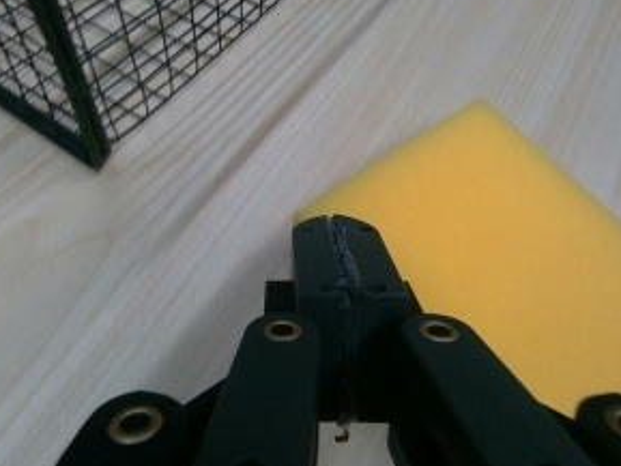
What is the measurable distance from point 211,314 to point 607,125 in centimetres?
16.4

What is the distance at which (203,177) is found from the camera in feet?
0.50

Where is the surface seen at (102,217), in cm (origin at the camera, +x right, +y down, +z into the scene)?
(-6.4, -0.5, 14.1)

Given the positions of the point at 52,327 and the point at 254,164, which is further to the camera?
the point at 254,164

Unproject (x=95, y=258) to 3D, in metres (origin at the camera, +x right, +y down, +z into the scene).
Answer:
(-0.063, 0.008, 0.135)

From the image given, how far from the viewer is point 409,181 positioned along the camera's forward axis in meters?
0.16

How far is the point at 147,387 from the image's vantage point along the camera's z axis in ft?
0.40

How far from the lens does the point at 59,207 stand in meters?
0.14

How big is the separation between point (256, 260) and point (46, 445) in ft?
0.23

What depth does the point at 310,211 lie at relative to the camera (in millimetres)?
151

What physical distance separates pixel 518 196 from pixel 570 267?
0.093 feet

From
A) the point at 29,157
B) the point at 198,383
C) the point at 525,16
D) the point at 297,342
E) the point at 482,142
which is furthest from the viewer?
the point at 525,16

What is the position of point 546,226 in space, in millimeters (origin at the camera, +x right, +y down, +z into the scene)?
(78, -2, 158)

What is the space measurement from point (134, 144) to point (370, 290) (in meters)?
0.11

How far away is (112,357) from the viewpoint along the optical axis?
0.403 feet

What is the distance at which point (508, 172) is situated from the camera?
167 millimetres

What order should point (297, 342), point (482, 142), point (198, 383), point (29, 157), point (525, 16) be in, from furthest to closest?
point (525, 16) → point (482, 142) → point (29, 157) → point (198, 383) → point (297, 342)

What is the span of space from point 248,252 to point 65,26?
7.5 cm

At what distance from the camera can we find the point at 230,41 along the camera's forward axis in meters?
0.18

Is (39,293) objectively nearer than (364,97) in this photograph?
Yes

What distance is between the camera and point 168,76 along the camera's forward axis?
0.560 feet

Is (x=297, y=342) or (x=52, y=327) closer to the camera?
(x=297, y=342)
